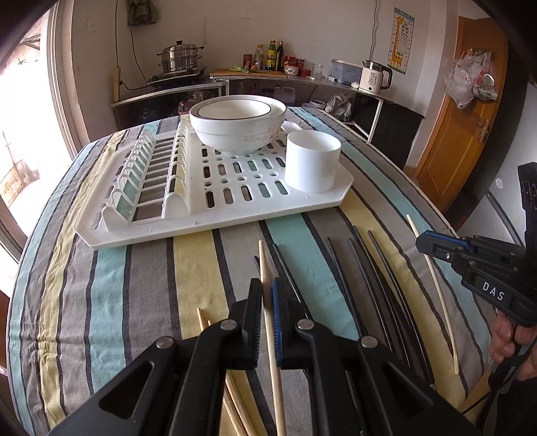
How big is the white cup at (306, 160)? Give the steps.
Physical size ≈ 6.3 cm
Edge pixels: (285, 159), (338, 163)
Size in the image = √((338 − 285)² + (163 − 159)²) = 53 px
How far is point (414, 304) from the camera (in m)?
0.168
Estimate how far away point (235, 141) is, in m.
0.263
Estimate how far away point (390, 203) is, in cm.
27.3
